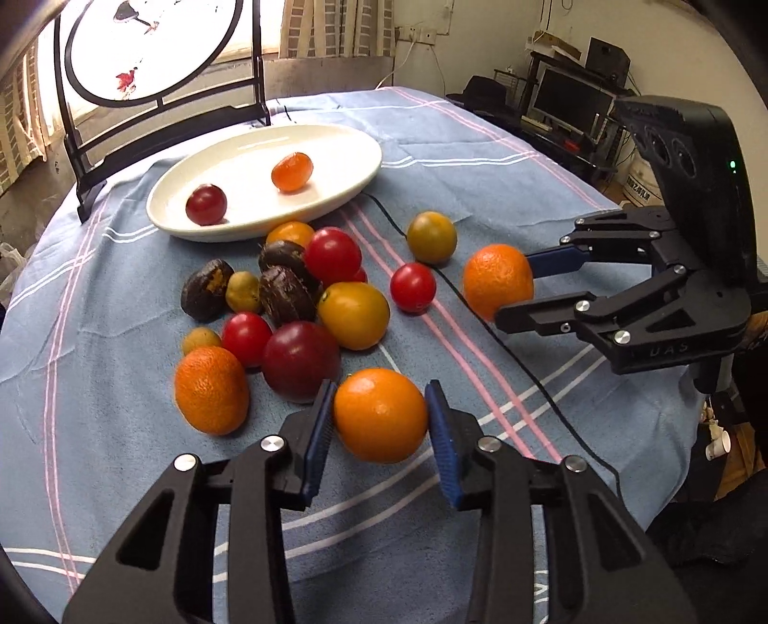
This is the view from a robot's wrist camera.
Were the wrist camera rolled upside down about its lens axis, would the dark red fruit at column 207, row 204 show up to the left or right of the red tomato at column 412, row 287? Right
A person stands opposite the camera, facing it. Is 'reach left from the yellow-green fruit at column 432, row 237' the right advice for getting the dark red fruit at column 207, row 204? No
